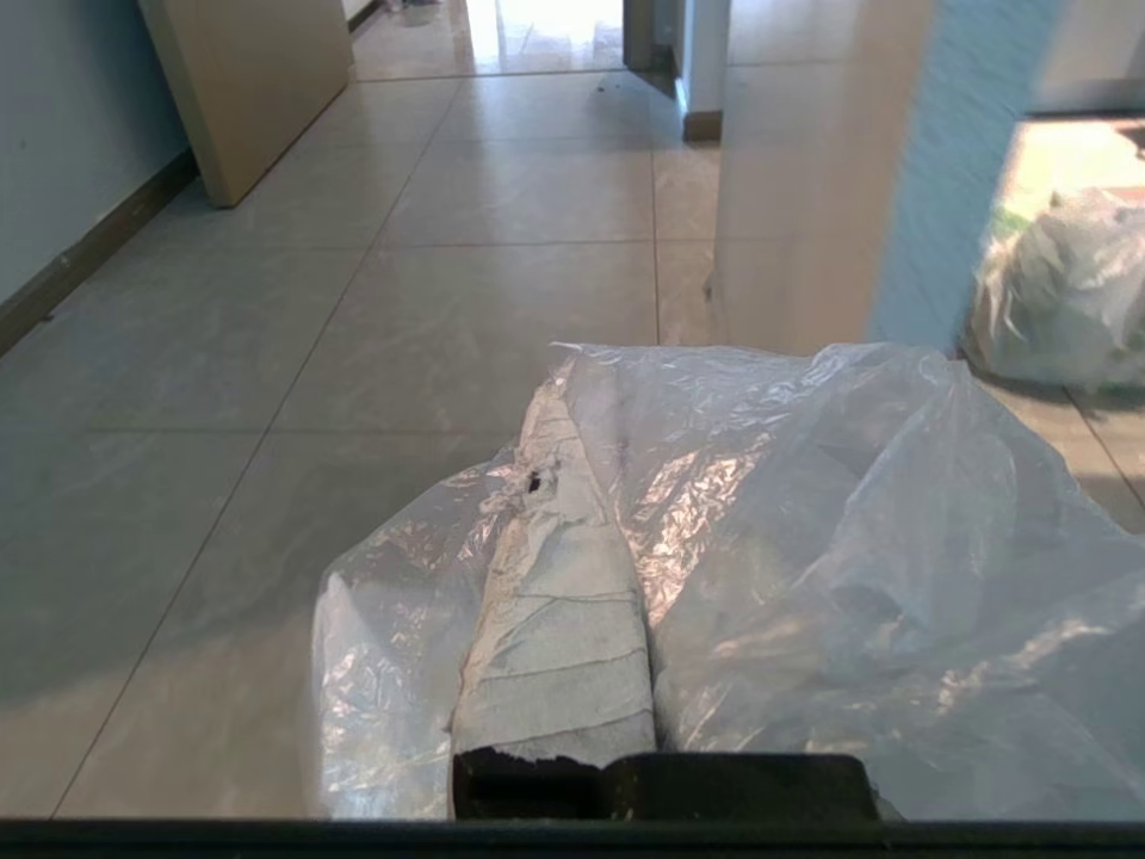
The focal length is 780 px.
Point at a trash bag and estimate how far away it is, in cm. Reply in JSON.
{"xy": [1122, 290], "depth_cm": 105.8}
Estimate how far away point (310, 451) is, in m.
1.153
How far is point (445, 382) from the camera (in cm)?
126.5
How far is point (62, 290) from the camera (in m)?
1.568
